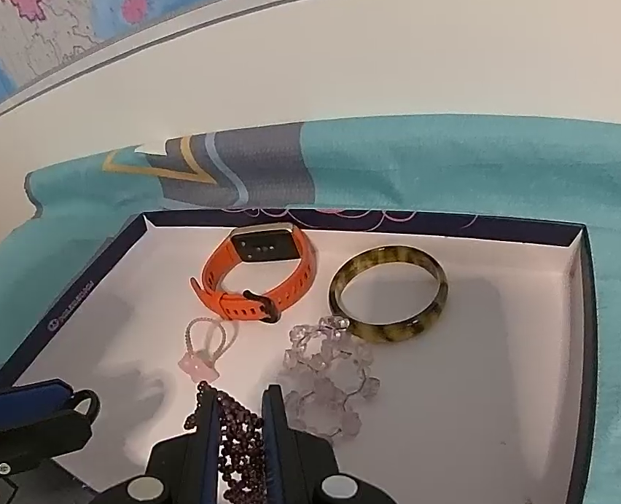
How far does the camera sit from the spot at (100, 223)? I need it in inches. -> roughly 16.7 inches
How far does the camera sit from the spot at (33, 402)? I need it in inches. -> roughly 6.1 inches
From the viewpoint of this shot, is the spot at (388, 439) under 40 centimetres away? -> yes
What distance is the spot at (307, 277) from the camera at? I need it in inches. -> roughly 9.6 inches
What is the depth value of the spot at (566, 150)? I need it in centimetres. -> roughly 23.9 centimetres
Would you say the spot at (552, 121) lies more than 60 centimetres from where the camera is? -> no
